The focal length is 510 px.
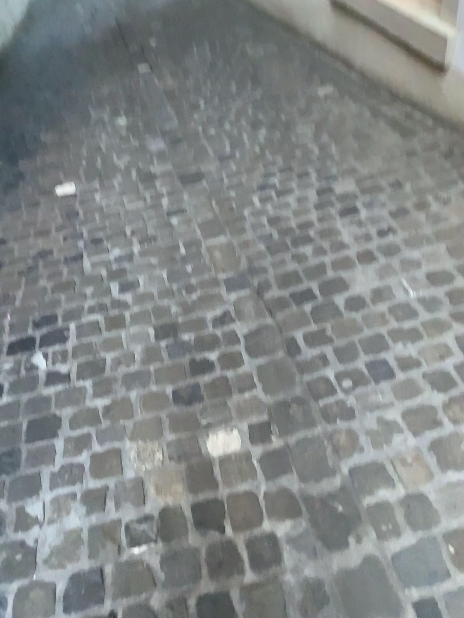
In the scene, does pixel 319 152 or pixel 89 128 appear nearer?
pixel 319 152

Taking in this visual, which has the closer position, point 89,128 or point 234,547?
point 234,547

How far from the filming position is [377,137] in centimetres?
260

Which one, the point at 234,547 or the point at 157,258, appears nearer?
the point at 234,547

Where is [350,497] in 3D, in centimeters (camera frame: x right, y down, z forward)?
(29, 48, 126)

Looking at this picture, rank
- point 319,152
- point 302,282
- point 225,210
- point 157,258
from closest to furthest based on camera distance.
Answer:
point 302,282
point 157,258
point 225,210
point 319,152

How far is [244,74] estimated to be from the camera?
3.78 metres

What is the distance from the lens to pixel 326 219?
2.15 m

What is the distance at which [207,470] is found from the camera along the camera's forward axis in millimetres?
1363

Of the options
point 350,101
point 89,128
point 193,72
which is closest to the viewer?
point 350,101

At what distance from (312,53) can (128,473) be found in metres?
3.48

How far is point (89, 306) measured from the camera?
6.46 feet

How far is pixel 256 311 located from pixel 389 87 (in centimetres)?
188

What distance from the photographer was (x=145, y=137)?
3.23 meters

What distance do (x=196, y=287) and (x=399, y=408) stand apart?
2.91 feet

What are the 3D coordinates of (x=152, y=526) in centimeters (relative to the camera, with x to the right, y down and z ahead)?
(-19, 55, 127)

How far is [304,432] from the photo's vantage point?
4.64 feet

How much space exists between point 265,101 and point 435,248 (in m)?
1.86

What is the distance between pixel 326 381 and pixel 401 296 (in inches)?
16.8

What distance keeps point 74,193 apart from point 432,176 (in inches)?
70.8

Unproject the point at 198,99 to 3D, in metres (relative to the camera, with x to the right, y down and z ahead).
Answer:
(-0.23, -1.42, 3.58)

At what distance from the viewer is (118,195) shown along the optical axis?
2.67 m

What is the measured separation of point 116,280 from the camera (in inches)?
81.7
